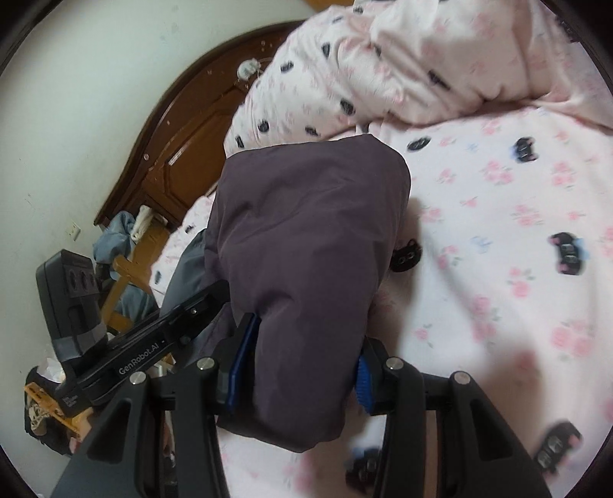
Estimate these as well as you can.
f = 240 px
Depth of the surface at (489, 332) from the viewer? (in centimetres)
About 9.4 cm
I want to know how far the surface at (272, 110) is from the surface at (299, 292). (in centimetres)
About 46.6 cm
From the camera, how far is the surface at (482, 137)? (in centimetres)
About 16.7 cm
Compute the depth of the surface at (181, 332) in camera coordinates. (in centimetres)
About 13.6 cm
